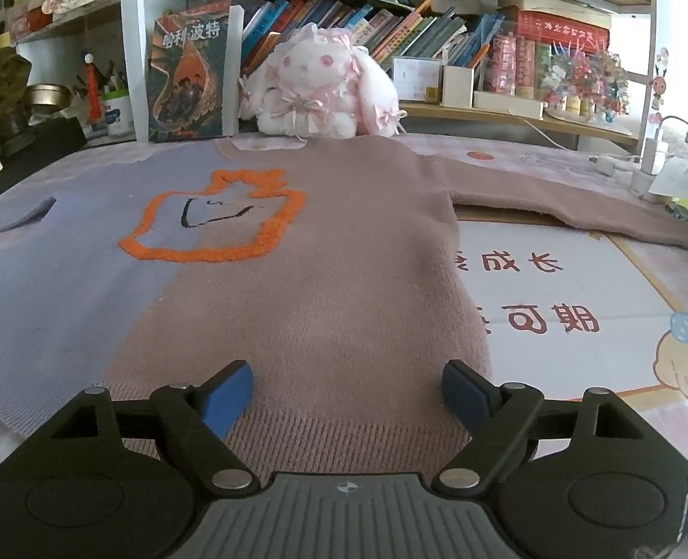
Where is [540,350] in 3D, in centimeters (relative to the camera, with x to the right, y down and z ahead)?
(10.4, 3.8, 18.5)

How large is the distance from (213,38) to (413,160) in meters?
0.38

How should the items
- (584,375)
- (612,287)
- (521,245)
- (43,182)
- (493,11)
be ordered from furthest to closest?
1. (493,11)
2. (43,182)
3. (521,245)
4. (612,287)
5. (584,375)

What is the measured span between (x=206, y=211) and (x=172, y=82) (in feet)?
1.31

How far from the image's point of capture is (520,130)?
0.59m

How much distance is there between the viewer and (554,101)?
0.57 meters

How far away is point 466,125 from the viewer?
0.61 m

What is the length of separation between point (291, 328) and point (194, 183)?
0.26 meters

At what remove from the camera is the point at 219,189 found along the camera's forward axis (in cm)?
35.6

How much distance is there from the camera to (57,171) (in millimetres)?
517

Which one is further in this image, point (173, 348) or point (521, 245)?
point (521, 245)

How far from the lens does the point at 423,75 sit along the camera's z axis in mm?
593

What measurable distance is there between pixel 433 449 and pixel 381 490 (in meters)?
0.09

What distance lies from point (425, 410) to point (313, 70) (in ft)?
1.59

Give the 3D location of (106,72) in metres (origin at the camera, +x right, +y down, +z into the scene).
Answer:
(-0.597, -0.518, 0.734)

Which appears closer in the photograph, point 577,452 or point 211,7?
point 577,452

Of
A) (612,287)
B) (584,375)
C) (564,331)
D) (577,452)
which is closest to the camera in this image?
(577,452)

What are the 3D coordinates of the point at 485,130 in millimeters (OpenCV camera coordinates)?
(245, -257, 603)

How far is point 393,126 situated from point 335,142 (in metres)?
0.10

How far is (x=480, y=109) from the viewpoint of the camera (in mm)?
586

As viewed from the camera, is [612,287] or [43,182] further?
[43,182]

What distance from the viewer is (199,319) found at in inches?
7.70

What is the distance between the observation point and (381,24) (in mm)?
576
